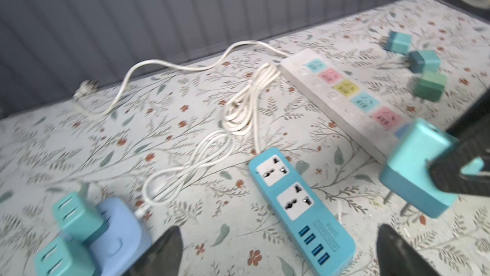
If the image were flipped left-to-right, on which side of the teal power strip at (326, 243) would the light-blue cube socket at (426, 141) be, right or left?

left

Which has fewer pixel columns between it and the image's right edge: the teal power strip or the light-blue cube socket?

the light-blue cube socket

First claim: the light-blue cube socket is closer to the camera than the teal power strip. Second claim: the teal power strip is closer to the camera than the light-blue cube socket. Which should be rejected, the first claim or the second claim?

the second claim

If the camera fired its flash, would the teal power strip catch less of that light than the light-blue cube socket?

yes

